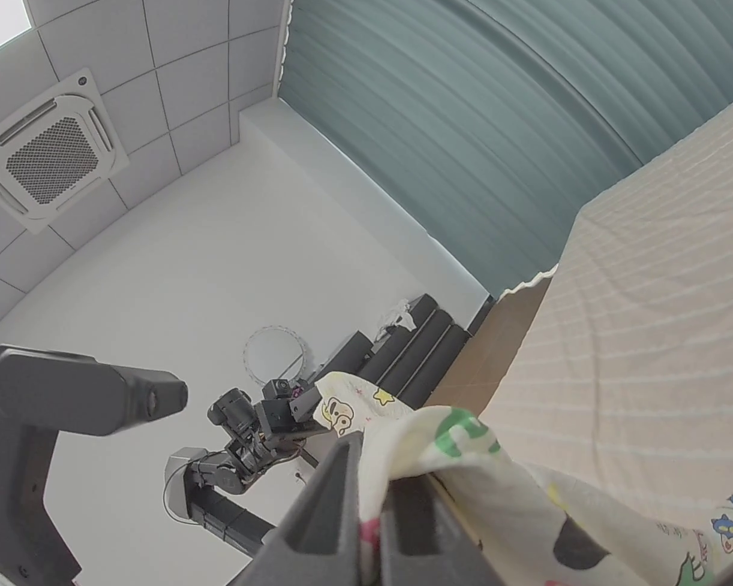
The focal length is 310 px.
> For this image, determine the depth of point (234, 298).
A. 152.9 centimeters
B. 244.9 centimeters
B.
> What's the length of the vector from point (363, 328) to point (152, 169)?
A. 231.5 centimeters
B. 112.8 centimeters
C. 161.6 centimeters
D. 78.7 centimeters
A.
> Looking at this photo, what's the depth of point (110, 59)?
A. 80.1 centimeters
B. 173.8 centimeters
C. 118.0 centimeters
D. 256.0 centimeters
C.
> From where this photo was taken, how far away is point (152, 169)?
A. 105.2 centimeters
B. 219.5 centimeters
B.
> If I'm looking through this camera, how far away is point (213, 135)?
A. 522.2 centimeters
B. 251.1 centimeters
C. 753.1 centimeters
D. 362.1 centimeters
B.
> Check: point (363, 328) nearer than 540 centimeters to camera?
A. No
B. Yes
B.
